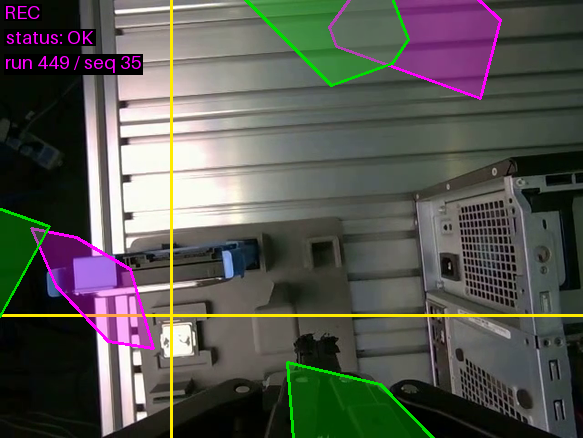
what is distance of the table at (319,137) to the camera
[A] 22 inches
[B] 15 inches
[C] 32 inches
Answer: B
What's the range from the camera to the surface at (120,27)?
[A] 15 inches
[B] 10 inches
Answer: A
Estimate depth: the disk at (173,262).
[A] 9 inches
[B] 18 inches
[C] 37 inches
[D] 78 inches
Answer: A
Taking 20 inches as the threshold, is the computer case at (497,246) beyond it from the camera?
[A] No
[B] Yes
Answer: A
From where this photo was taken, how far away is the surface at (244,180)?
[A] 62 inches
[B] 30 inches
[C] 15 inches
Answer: C
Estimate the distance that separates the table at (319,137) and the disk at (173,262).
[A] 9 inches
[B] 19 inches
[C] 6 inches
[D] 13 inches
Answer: A
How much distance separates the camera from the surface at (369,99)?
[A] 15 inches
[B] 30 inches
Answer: A
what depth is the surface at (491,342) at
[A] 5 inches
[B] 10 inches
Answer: B
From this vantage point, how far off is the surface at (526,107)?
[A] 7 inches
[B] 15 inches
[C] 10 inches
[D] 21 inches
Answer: B
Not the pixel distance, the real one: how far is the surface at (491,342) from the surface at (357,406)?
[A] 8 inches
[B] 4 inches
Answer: A
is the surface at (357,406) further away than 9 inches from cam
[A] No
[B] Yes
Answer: A
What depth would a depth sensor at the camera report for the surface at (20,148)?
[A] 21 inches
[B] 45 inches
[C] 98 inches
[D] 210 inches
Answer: B
